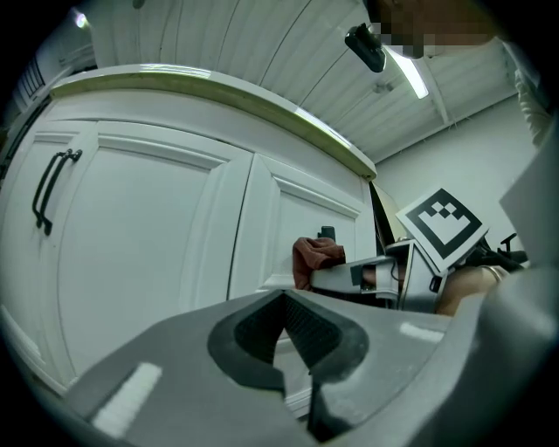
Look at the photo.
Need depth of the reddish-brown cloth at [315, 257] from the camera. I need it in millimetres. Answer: 142
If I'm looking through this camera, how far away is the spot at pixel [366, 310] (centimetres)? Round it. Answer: 6
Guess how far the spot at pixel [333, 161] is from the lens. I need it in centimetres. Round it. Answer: 29
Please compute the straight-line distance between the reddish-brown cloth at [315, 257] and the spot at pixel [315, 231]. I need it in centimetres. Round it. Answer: 8
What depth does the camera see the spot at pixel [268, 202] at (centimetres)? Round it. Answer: 18
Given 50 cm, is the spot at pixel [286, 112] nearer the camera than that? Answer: yes
